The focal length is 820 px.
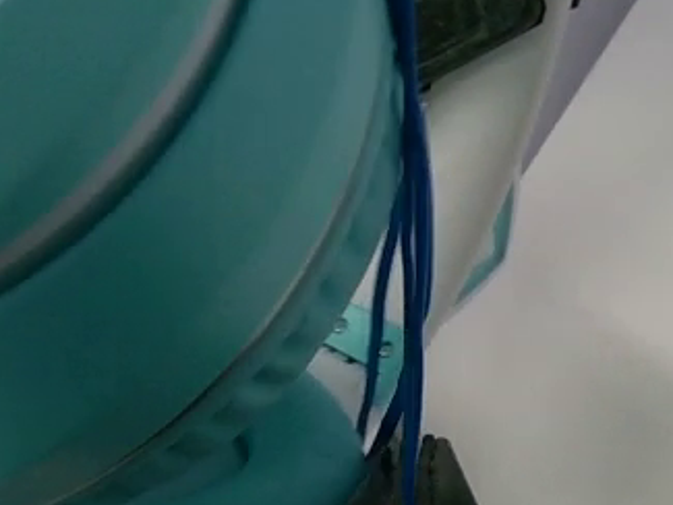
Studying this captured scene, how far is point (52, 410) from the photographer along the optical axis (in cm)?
8.7

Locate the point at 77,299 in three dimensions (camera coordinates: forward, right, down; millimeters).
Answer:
(84, -25, 5)

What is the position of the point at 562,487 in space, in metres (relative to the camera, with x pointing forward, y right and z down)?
(0.426, 0.123, 0.128)

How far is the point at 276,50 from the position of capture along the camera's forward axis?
0.302 ft

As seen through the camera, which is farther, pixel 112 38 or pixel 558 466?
pixel 558 466

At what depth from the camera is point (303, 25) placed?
0.306 ft

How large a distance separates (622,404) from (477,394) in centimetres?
16.5

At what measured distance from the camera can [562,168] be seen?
2.079 ft

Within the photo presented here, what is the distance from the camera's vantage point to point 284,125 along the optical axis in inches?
3.65

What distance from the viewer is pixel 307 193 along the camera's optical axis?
0.09 m

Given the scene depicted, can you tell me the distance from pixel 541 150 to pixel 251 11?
0.63 meters

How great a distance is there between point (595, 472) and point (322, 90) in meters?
0.36

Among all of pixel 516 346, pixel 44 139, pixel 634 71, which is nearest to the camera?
pixel 44 139

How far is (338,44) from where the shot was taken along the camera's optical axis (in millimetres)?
95

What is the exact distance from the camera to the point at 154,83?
0.08 m

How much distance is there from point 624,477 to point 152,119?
0.36 m

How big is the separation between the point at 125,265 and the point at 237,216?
1.3cm

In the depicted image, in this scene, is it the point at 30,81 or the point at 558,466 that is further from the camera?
the point at 558,466

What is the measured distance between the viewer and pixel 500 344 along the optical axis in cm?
57.6

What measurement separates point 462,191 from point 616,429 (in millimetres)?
255

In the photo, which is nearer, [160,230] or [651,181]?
[160,230]

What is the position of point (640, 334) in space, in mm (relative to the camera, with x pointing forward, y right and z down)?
(433, 168, 44)

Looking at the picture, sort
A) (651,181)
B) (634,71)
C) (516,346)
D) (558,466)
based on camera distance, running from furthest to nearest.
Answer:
1. (634,71)
2. (516,346)
3. (651,181)
4. (558,466)
